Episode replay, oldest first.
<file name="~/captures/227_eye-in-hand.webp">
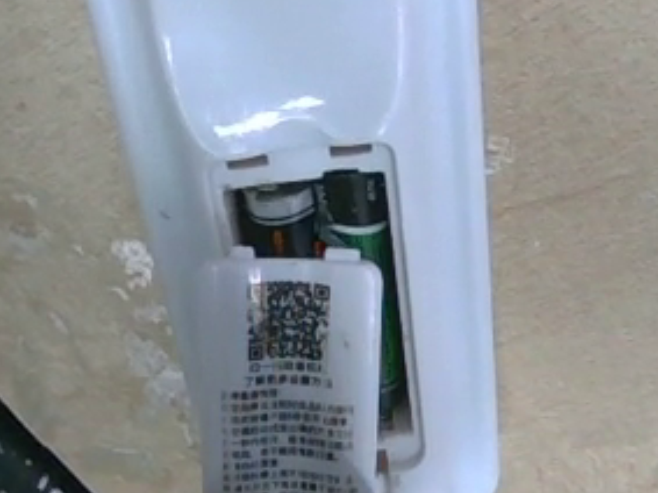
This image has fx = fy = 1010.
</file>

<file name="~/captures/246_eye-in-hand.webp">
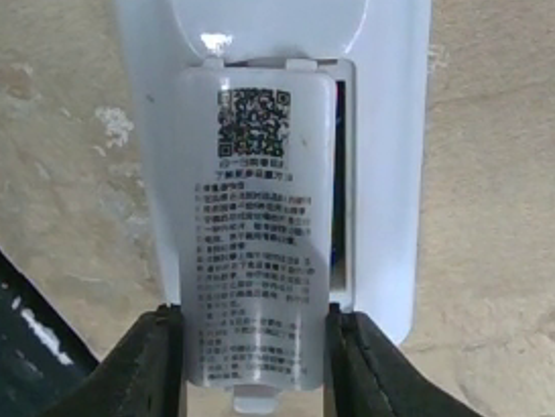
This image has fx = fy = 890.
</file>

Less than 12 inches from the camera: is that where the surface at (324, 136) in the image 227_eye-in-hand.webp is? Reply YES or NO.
YES
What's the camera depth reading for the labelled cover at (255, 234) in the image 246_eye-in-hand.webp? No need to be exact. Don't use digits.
five inches
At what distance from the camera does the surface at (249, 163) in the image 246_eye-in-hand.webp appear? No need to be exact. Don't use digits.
five inches
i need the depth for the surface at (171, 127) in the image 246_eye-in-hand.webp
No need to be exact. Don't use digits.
five inches
